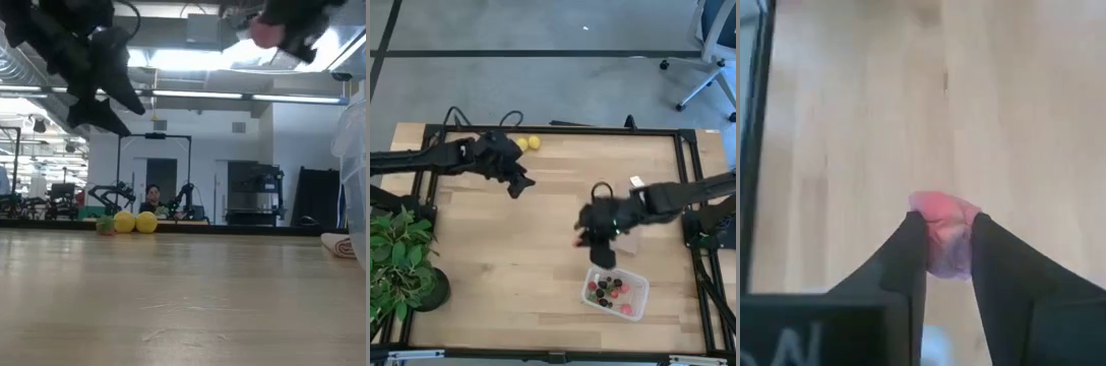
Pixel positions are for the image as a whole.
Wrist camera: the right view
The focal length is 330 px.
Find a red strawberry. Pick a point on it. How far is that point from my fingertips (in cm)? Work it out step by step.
Where the fingertips would meet: at (947, 238), depth ≈ 10.9 cm
Red strawberry: at (941, 229), depth ≈ 10.9 cm
Forward = object depth − fingertip depth = 10.9 − 10.9 = 0.0 cm
Right of the fingertips ≈ -0.2 cm
Down from the fingertips ≈ -0.3 cm
Straight-line distance = √(forward² + right² + down²) = √(0.0² + (-0.2)² + (-0.3)²) = 0.4 cm
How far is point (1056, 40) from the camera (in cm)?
32.0
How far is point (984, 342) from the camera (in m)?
0.264
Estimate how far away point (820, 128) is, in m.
0.375
